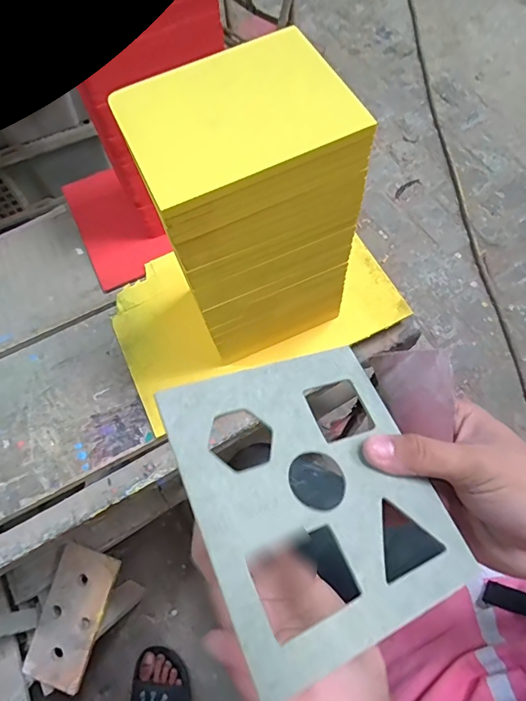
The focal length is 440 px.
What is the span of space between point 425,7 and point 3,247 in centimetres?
202.2

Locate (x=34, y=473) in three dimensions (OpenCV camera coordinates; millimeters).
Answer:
(-235, 126, 458)

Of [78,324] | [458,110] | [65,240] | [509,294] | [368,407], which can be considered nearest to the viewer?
[368,407]

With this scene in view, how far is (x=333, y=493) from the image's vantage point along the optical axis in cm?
21.4

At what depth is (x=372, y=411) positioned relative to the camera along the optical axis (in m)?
0.248

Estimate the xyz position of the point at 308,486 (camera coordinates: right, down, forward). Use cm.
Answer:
(2.2, 6.5, 21.3)

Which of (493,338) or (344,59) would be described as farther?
(344,59)

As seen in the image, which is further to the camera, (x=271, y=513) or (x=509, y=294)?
(x=509, y=294)

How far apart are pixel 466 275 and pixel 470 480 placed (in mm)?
1211

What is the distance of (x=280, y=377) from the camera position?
0.797 ft

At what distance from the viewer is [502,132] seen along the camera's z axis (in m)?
1.507

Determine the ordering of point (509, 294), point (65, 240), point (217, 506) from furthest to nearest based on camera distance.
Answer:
point (509, 294)
point (65, 240)
point (217, 506)

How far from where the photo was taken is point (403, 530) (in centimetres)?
21.5

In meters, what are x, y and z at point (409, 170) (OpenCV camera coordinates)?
(0.478, -0.587, 1.453)

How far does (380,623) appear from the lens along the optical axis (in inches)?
7.38

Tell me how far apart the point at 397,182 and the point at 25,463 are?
1.368 metres

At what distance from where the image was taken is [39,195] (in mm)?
804

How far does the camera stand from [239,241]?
0.309 metres

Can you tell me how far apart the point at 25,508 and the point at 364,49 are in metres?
1.955

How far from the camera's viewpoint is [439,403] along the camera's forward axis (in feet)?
0.806

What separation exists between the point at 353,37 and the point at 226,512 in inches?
84.42

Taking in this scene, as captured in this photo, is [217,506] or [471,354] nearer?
[217,506]

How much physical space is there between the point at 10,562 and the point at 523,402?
44.57 inches
